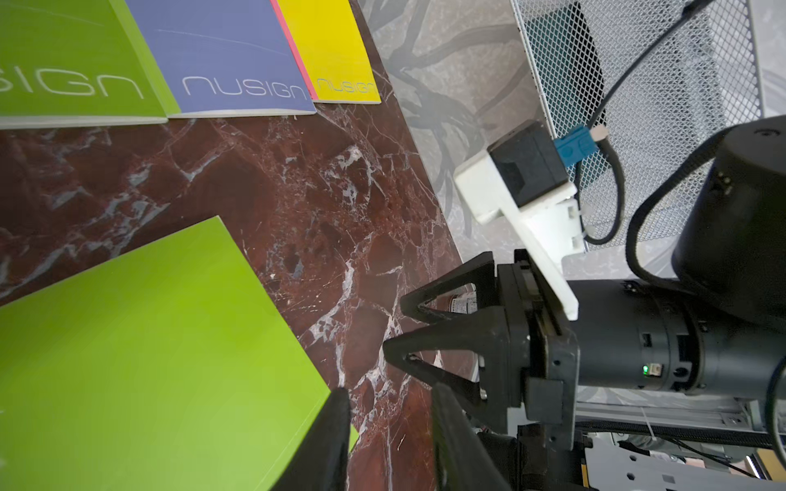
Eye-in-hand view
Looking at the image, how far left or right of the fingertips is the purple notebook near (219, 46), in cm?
Left 14.3 centimeters.
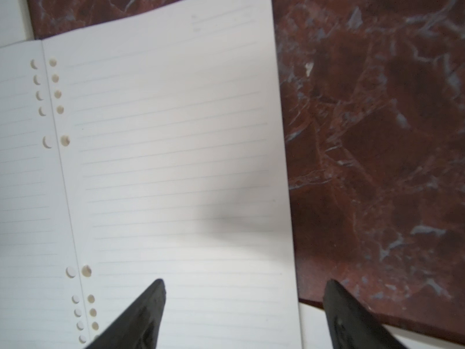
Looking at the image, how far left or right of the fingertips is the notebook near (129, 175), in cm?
Left 7.8 centimeters.
